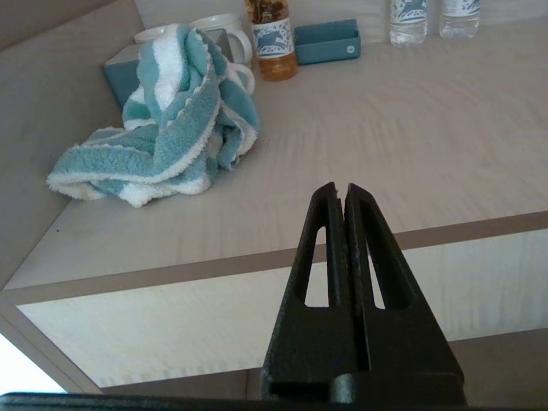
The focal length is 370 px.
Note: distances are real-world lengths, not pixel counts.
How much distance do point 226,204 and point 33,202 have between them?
0.183 meters

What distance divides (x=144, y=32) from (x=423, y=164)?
54.0 centimetres

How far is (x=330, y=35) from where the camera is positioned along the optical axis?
26.54 inches

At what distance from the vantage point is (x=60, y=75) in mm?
447

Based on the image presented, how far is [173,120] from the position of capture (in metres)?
0.344

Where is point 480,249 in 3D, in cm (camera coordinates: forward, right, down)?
(28.5, 16.7, 3.5)

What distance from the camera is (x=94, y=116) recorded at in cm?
49.8

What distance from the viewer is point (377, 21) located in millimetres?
675

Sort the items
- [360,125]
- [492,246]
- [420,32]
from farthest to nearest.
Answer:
[420,32] > [360,125] > [492,246]

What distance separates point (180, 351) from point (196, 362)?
2.4 cm

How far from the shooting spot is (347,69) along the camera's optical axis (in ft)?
2.014

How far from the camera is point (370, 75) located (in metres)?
0.573

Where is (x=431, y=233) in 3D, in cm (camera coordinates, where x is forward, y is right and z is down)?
(28.8, 12.7, 2.3)

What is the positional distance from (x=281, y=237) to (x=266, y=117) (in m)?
0.247

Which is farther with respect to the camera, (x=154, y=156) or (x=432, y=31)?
(x=432, y=31)

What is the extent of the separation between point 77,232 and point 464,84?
19.93 inches

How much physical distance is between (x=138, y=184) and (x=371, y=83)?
0.365 m

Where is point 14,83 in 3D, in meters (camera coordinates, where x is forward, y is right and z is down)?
(0.376, -0.245, -0.116)

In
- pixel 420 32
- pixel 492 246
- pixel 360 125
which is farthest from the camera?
pixel 420 32

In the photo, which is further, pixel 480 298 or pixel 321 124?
pixel 321 124

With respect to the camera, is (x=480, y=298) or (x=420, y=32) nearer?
(x=480, y=298)

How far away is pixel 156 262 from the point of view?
0.323 m

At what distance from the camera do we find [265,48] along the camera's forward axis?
592mm
